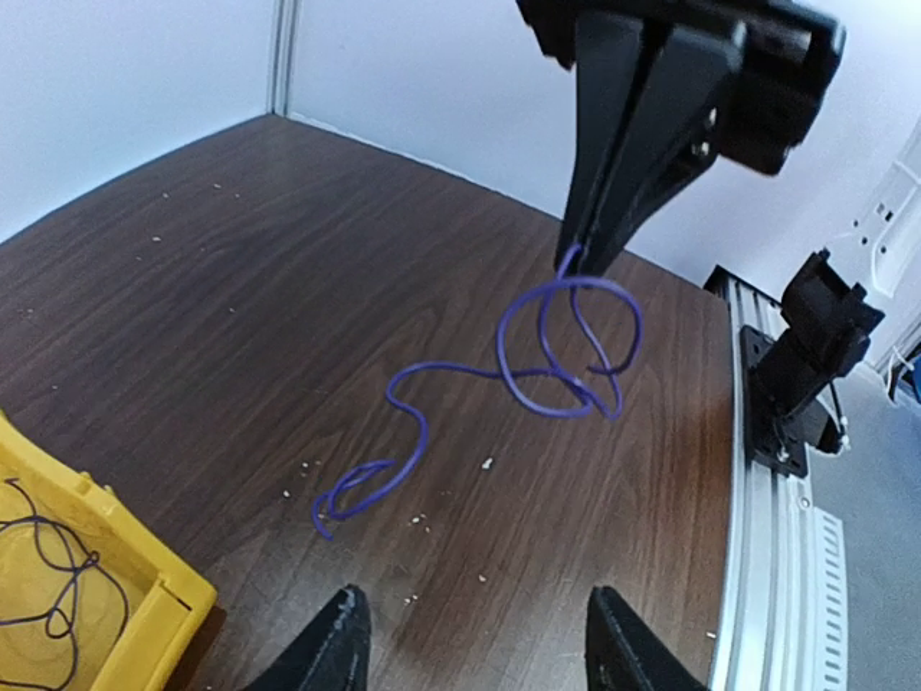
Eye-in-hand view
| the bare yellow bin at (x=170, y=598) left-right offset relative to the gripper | Left by 13.1 cm. |
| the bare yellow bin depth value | 16.3 cm. |
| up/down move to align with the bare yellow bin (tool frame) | Down by 7.3 cm. |
